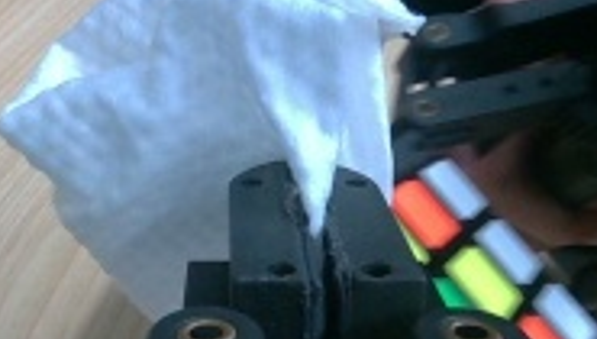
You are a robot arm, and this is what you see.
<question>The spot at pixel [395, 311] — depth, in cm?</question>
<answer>7.7 centimetres</answer>
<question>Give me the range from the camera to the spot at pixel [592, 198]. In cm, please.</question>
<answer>23.0 centimetres</answer>
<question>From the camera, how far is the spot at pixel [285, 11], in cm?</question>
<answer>9.9 centimetres</answer>
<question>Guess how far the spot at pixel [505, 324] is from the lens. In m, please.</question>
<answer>0.075 metres</answer>
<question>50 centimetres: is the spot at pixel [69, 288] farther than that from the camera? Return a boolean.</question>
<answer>False</answer>
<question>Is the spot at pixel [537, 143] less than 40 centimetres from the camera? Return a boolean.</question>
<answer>True</answer>
